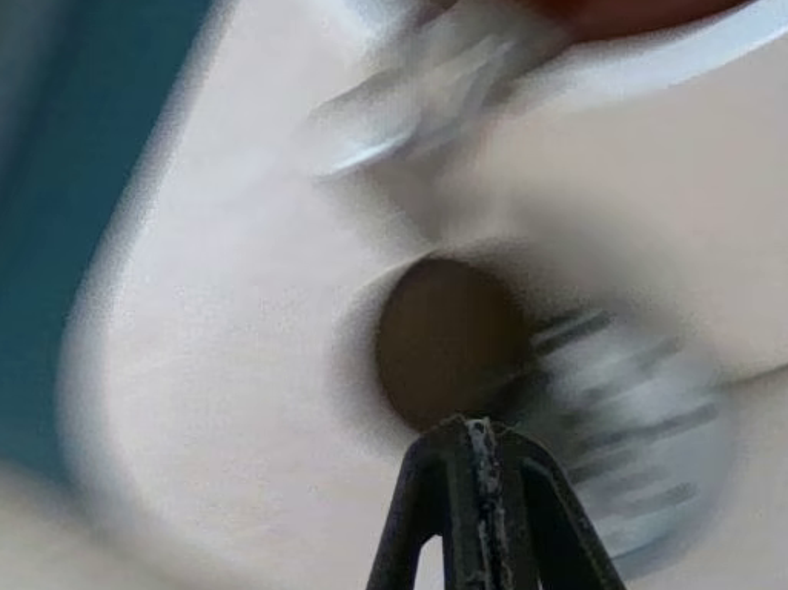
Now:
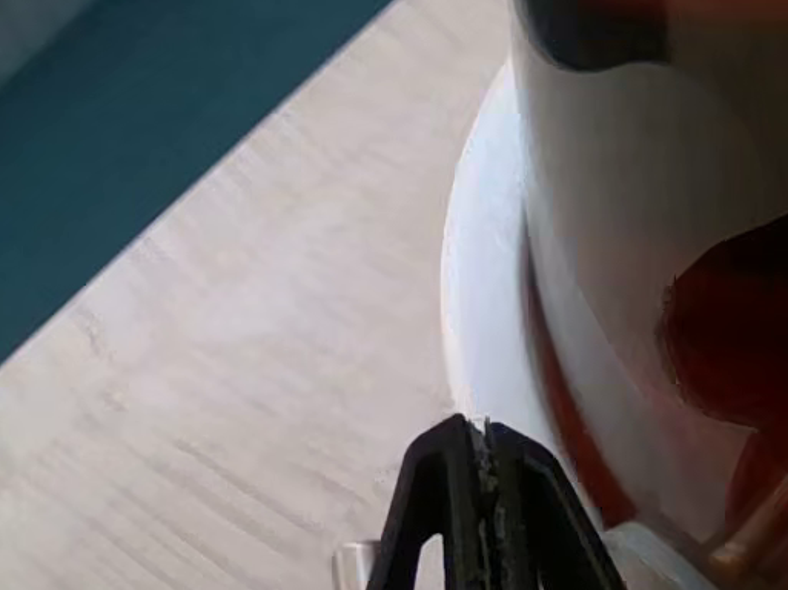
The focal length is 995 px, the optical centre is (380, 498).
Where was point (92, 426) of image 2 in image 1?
[148, 315]
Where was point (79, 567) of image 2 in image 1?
[175, 404]
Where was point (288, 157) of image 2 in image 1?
[208, 83]
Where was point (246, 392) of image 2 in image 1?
[241, 246]
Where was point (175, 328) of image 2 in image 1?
[177, 228]
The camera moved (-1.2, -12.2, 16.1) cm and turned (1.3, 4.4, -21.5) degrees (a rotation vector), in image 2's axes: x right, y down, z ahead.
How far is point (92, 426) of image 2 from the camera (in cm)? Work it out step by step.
In image 1: (148, 315)
Lens distortion: small
Corrected for the turn = (148, 315) rotated by (-1.3, -4.4, 21.5) degrees = (150, 247)
Shift in y = 247 - 426 = -179 px
Pixels from centre = 247 - 498 = -251 px
Depth = (focal length * move down - pixels from centre * move ahead) / shift = (995 * (-12.2) - (-251) * 16.1) / (-179) = (-12139 - (-4041.1)) / (-179) = -8097.9 / (-179) = 45.2 cm
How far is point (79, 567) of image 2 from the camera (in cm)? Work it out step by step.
In image 1: (175, 404)
Lens distortion: small
Corrected for the turn = (175, 404) rotated by (-1.3, -4.4, 21.5) degrees = (142, 341)
Shift in y = 341 - 567 = -226 px
Pixels from centre = 341 - 498 = -157 px
Depth = (focal length * move down - pixels from centre * move ahead) / shift = (995 * (-12.2) - (-157) * 16.1) / (-226) = (-12139 - (-2527.7)) / (-226) = -9611.3 / (-226) = 42.5 cm
